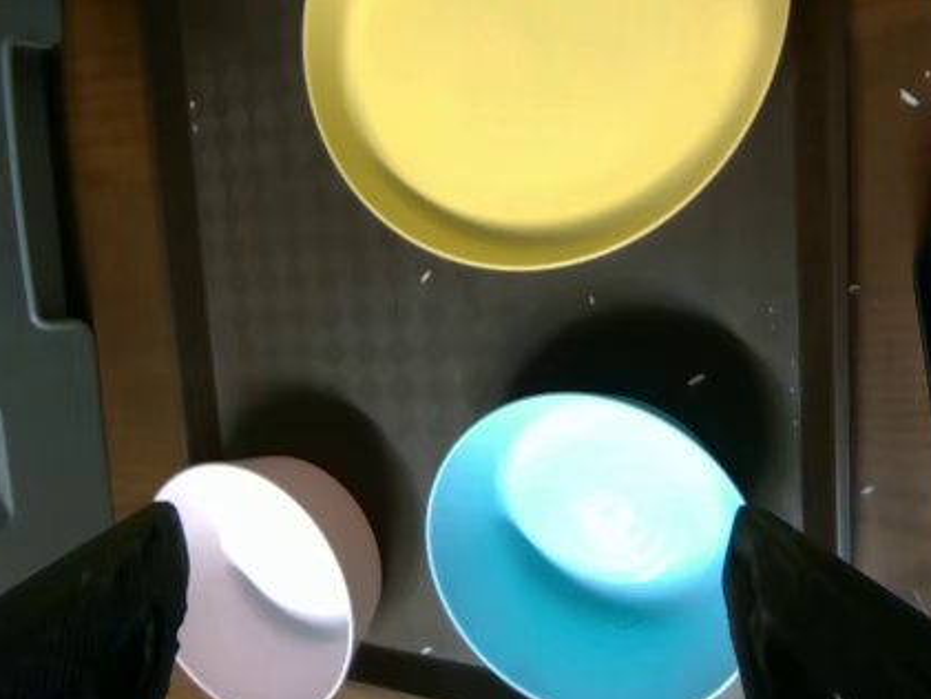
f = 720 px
Query: Along the gripper's forward direction, how far do the fingertips have left to the black tray at (372, 352) in centimetres? Just the number.
Result: 21.6
Query: Verify: TCP axis passes within 5 cm of the black tray at (372, 352).
Result: No
